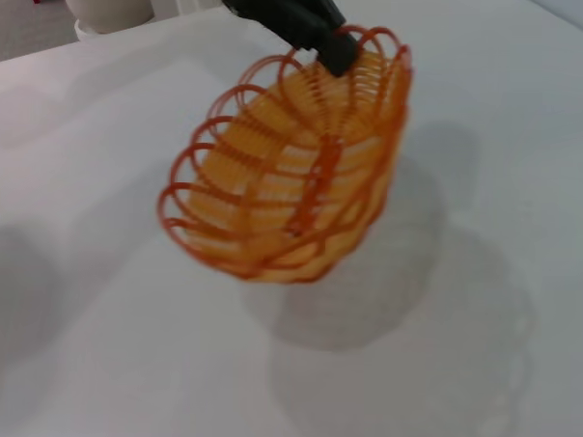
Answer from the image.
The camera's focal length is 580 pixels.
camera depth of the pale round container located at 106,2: 171.2 centimetres
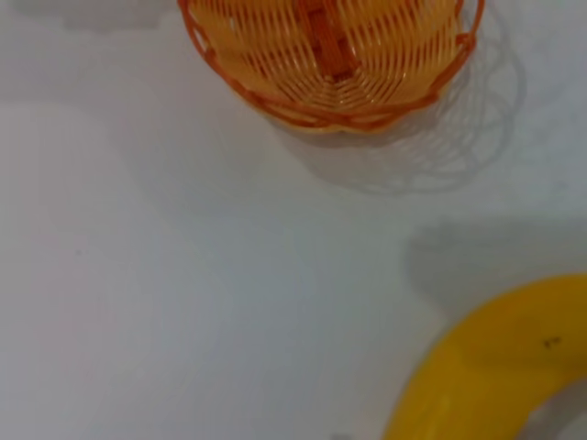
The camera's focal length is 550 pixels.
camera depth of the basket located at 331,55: 26.1 centimetres
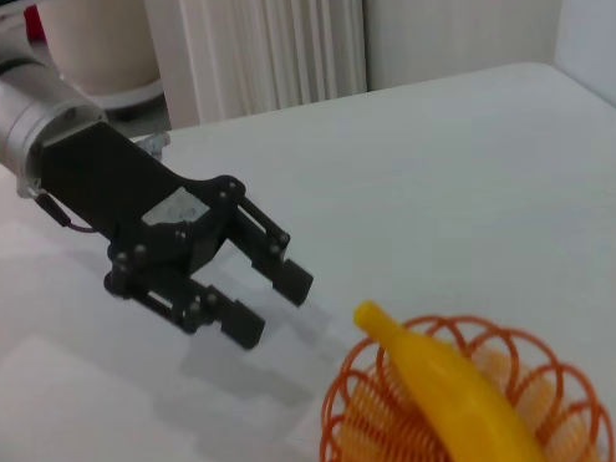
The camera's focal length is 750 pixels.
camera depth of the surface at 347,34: 137.1 centimetres
